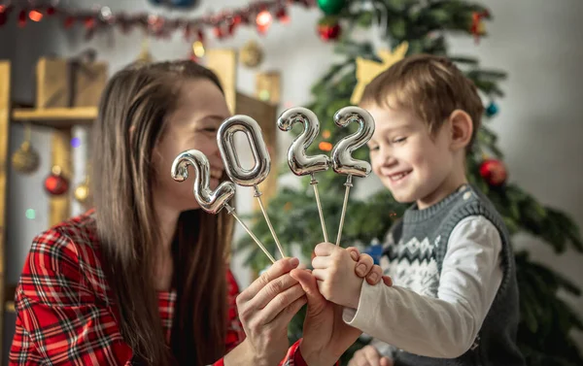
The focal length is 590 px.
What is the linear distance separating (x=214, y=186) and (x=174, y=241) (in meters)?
0.26

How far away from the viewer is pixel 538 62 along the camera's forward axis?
239 centimetres

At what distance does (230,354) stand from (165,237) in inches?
15.4

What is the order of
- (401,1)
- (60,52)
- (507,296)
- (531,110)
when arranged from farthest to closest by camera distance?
(60,52) → (531,110) → (401,1) → (507,296)

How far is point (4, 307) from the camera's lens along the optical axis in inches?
87.4

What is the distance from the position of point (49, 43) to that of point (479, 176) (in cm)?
233

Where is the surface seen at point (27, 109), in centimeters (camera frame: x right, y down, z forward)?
(-107, -30, 242)

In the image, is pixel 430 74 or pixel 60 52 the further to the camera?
pixel 60 52

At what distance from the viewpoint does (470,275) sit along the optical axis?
931 mm

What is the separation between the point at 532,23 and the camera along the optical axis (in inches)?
94.4

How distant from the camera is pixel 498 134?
7.93 feet

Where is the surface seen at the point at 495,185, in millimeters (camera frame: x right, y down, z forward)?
(614, 9, 1791)

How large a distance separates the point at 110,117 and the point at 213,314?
0.46 metres

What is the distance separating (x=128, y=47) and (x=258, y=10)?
3.32ft

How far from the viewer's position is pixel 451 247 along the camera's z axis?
3.29 ft

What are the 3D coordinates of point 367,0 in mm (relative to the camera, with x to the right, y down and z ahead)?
(246, -589, 1917)

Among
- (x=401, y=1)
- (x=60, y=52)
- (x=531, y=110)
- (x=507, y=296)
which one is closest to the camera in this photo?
(x=507, y=296)

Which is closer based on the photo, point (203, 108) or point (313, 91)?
point (203, 108)

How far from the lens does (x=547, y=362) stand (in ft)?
5.92

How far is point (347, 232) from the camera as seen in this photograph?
5.71 ft

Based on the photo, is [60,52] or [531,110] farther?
[60,52]

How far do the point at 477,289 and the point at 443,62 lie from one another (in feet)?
1.66

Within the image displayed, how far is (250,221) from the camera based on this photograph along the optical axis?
275 centimetres
